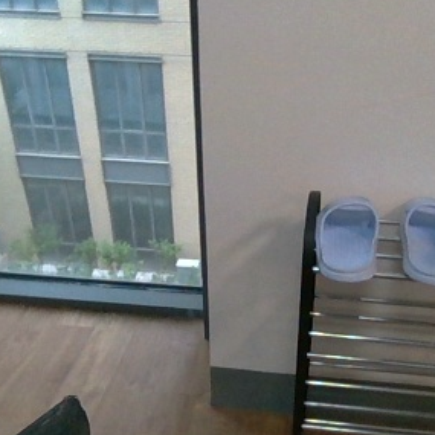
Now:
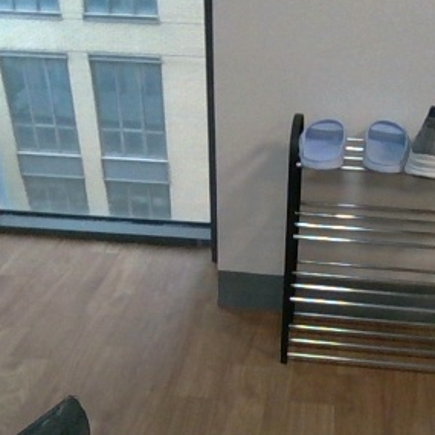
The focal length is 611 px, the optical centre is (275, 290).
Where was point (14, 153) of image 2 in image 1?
[13, 155]
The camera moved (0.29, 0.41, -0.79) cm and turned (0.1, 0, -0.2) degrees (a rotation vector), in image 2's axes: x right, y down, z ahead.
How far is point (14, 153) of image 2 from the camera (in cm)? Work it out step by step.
In image 1: (13, 155)
Lens distortion: small
Corrected for the turn = (13, 155) rotated by (-0.1, 0, 0.2) degrees = (14, 155)
Disparity in y = 155 - 153 = 2 px, too small to triangulate
Estimated depth ≈ 188.0 cm
